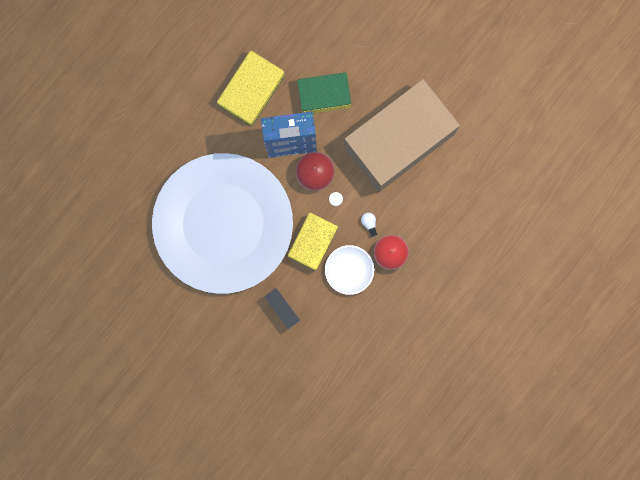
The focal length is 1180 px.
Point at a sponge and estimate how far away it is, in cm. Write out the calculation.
Pixel: (312, 241)
Edge pixels: (302, 263), (324, 219)
Apparent size = √((324 − 302)² + (263 − 219)²) = 49 px
Actual size ≈ 8.6 cm
Distance = focal length × actual size / apparent size = 1180 × 8.6 / 49 = 207.1 cm
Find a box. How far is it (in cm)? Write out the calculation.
Pixel: (401, 135)
Edge pixels: (359, 167), (442, 103)
Apparent size = √((442 − 359)² + (167 − 103)²) = 105 px
Actual size ≈ 18.1 cm
Distance = focal length × actual size / apparent size = 1180 × 18.1 / 105 = 203.4 cm
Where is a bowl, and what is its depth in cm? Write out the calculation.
Pixel: (349, 269)
Edge pixels: (349, 245), (349, 294)
Apparent size = 294 − 245 = 49 px
Actual size ≈ 8.7 cm
Distance = focal length × actual size / apparent size = 1180 × 8.7 / 49 = 209.5 cm
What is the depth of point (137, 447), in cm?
207.5
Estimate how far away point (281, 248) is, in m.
2.088
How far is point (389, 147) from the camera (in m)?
2.025
